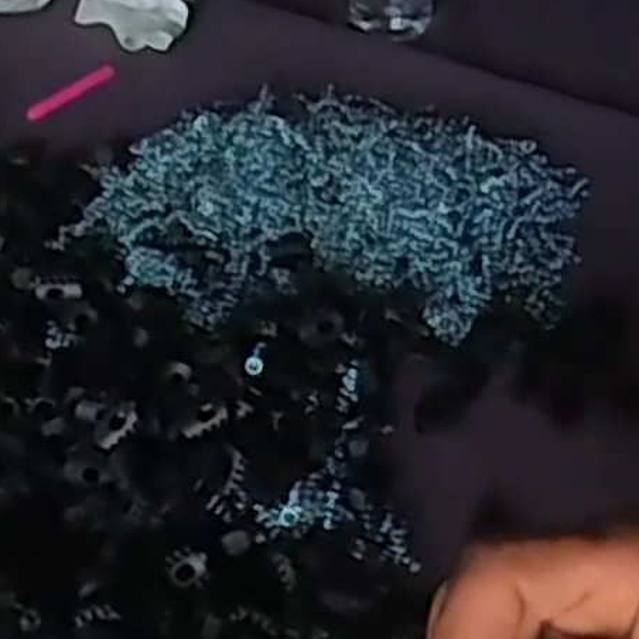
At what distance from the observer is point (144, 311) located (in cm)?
54.3

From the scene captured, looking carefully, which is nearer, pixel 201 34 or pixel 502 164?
pixel 502 164

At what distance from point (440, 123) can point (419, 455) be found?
22.1cm

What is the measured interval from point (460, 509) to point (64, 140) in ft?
1.10

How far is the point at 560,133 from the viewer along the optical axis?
25.54 inches

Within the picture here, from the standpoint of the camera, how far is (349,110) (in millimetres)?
672

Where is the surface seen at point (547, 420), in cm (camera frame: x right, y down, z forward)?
(10.5, 4.7, 51.3)

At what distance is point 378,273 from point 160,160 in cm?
15.2

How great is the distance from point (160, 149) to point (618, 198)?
10.34 inches

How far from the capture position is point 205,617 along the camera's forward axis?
0.43m

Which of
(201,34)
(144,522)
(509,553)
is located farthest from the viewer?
(201,34)

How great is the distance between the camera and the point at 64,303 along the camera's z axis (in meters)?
0.54

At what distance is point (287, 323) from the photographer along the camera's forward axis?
51.9 cm

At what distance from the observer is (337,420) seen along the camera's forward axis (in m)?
0.51

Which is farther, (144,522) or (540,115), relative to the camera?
(540,115)

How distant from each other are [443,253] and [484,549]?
1.054 feet

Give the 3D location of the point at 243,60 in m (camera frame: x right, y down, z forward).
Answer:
(-0.050, -0.172, 0.738)

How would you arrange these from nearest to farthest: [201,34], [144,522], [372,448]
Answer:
1. [144,522]
2. [372,448]
3. [201,34]

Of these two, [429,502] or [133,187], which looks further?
[133,187]

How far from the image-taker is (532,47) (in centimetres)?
80.4

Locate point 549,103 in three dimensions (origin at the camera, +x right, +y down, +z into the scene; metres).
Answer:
(0.140, -0.131, 0.665)

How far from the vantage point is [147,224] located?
59.6 centimetres
